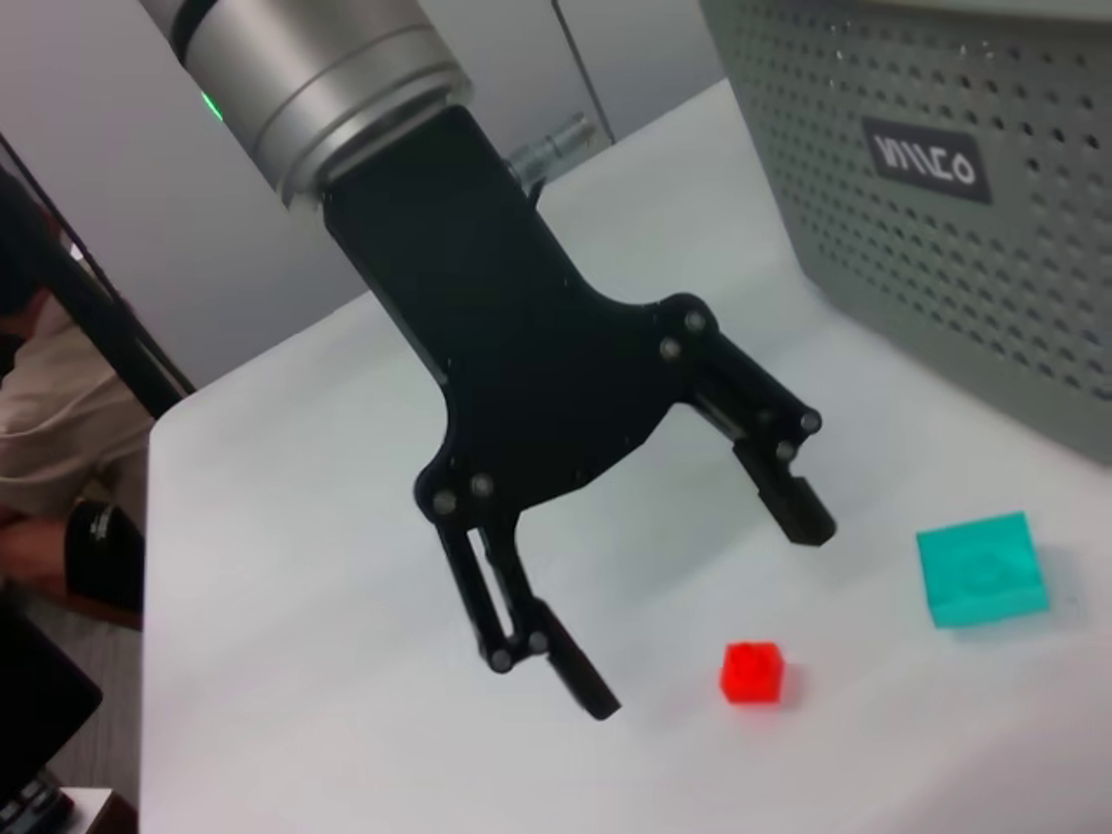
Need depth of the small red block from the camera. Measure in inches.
12.5 inches

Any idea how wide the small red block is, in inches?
0.7 inches

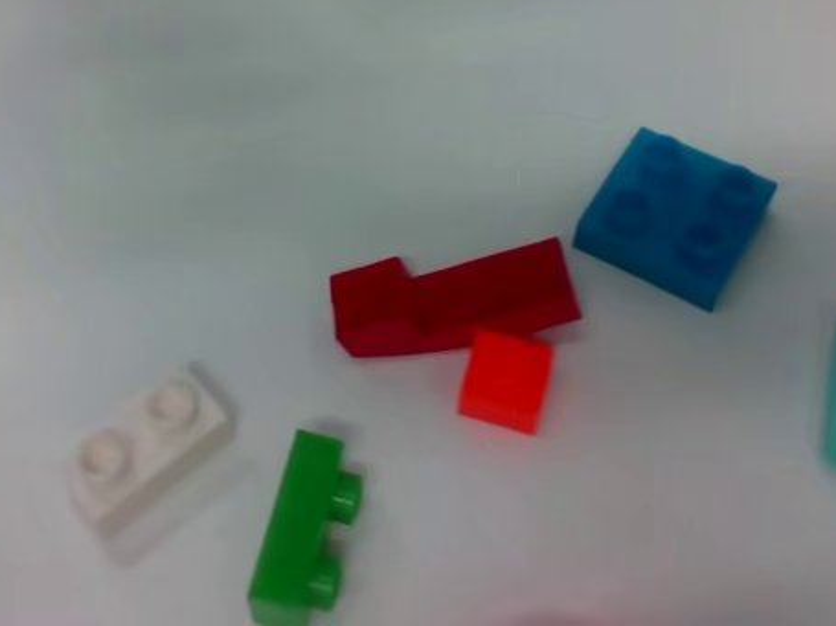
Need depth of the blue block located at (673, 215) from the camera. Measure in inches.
9.2 inches

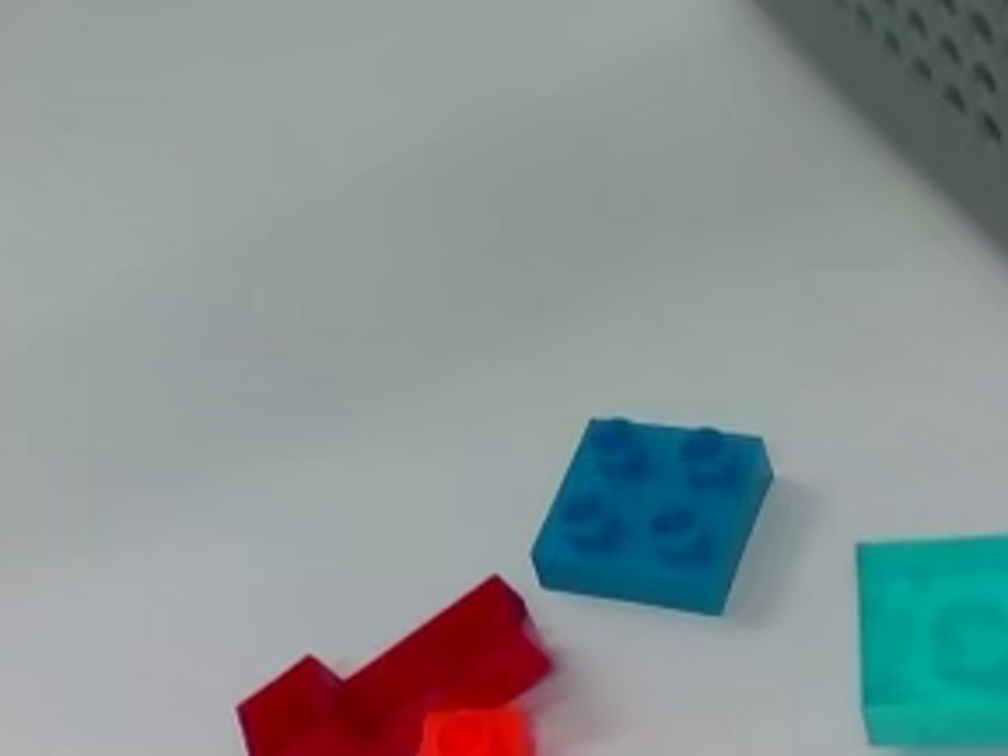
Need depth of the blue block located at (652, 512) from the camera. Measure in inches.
13.6 inches

